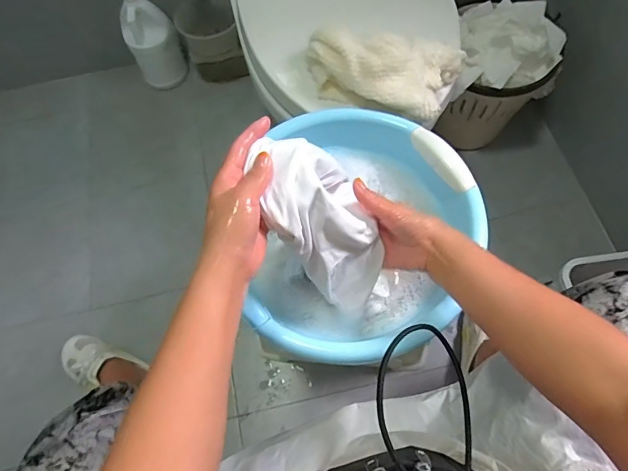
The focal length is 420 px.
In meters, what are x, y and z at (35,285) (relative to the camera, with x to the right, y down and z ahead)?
(-0.653, 0.117, 0.996)

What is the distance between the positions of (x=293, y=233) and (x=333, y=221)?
4.4 cm

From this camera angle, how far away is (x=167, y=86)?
3.912 feet

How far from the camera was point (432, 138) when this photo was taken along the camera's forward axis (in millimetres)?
580

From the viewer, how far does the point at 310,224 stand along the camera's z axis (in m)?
0.42

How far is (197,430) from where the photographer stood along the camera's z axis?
0.30m

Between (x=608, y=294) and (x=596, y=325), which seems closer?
(x=596, y=325)

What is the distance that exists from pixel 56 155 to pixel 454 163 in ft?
3.44

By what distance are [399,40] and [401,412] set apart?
54.0 centimetres

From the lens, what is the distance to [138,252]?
1070mm

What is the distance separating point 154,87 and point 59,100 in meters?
0.26

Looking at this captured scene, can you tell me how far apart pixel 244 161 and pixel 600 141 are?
35.78 inches

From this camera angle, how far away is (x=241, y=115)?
1.15m

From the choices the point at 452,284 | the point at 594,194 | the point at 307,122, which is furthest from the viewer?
the point at 594,194

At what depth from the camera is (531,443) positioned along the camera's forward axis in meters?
0.44

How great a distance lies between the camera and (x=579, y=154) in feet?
3.32

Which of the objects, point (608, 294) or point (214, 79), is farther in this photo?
point (214, 79)

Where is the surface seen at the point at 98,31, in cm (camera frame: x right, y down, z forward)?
(-60.0, -56.7, 118.1)

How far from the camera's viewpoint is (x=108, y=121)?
3.836ft

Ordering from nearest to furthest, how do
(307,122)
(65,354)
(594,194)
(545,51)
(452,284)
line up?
(452,284) < (307,122) < (545,51) < (65,354) < (594,194)

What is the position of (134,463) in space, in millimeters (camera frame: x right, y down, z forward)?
(-119, 151, 282)

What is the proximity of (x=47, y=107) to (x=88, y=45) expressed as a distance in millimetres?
212

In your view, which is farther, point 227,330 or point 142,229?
point 142,229
